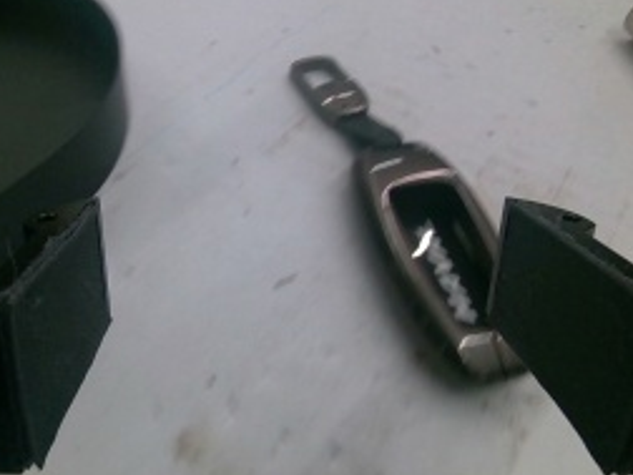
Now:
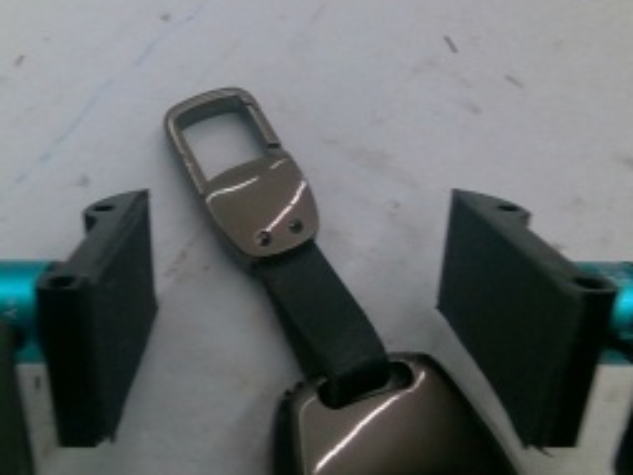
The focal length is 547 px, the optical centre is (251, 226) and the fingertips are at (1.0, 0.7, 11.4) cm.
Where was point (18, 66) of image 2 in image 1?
[213, 44]
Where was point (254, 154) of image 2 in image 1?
[336, 87]
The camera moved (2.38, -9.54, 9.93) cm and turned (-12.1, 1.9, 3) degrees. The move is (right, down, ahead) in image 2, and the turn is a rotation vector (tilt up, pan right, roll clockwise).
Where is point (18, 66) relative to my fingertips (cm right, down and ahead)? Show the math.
Match in image 1: (213, 44)
Lens distortion: small
Without the rotation = (213, 44) rotated by (12.1, -1.9, -3) degrees = (176, -94)
Shift in y = -94 − 66 = -160 px
Pixels from centre = -94 − 226 = -320 px
Depth = (focal length × move down − pixels from centre × move ahead) / shift = (547 × (-9.54) − (-320) × 9.93) / (-160) = (-5218.38 − (-3177.6)) / (-160) = -2040.78 / (-160) = 12.8 cm
Right of the camera = (x − centre x) × depth / focal length = (18 − 251) × 12.8 / 547 = -5.5 cm
Down from the camera = (y − centre y) × depth / focal length = (66 − 226) × 12.8 / 547 = -3.7 cm
Offset = (right, down, depth) − fingertips = (-5.5, -3.7, 12.8) − (1.0, 0.7, 11.4) = (-6.5, -4.4, 1.4) cm
Between the fingers? no
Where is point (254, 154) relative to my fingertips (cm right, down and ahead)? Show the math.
Match in image 1: (336, 87)
Lens distortion: small
Without the rotation = (336, 87) rotated by (12.1, -1.9, -3) degrees = (313, -48)
Shift in y = -48 − 154 = -202 px
Pixels from centre = -48 − 226 = -274 px
Depth = (focal length × move down − pixels from centre × move ahead) / shift = (547 × (-9.54) − (-274) × 9.93) / (-202) = (-5218.38 − (-2720.82)) / (-202) = -2497.56 / (-202) = 12.4 cm
Right of the camera = (x − centre x) × depth / focal length = (254 − 251) × 12.4 / 547 = 0.1 cm
Down from the camera = (y − centre y) × depth / focal length = (154 − 226) × 12.4 / 547 = -1.6 cm
Offset = (right, down, depth) − fingertips = (0.1, -1.6, 12.4) − (1.0, 0.7, 11.4) = (-0.9, -2.3, 1.0) cm
Between the fingers? no
